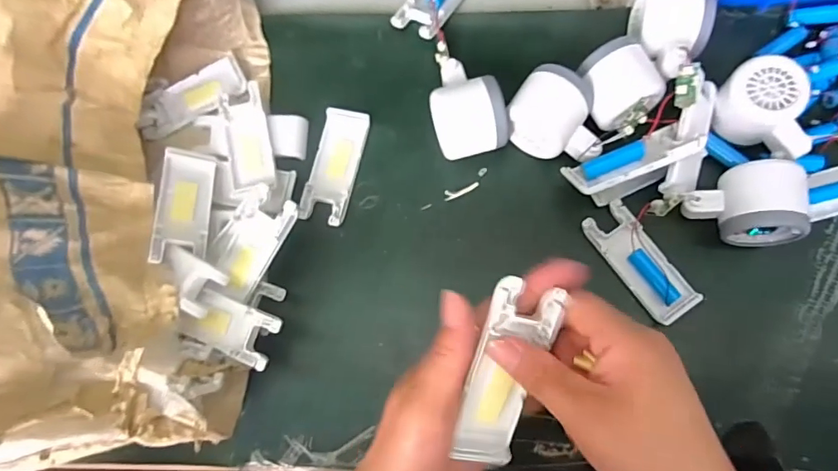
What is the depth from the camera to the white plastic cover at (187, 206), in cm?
38.4
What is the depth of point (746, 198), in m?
0.351
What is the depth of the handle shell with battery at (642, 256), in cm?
38.2
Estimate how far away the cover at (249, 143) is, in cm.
40.6
